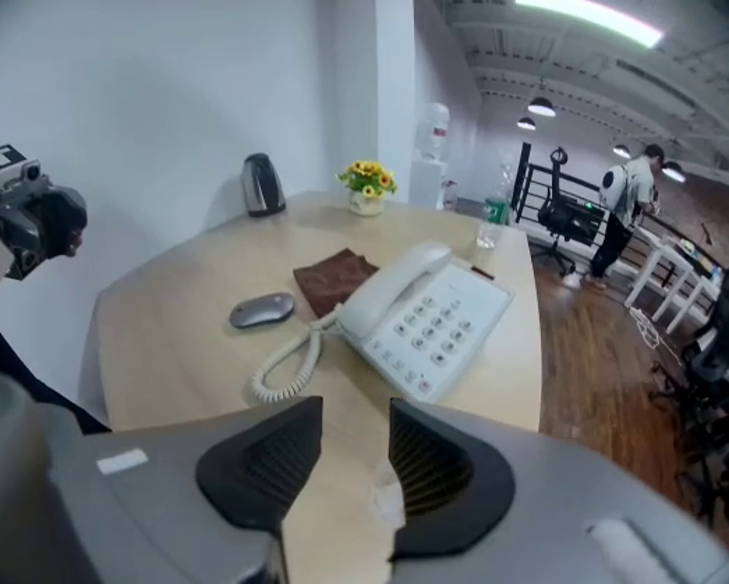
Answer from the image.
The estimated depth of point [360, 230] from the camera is 58 cm.
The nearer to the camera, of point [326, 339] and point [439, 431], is point [439, 431].
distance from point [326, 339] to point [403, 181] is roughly 148 cm
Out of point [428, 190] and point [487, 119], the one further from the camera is point [487, 119].
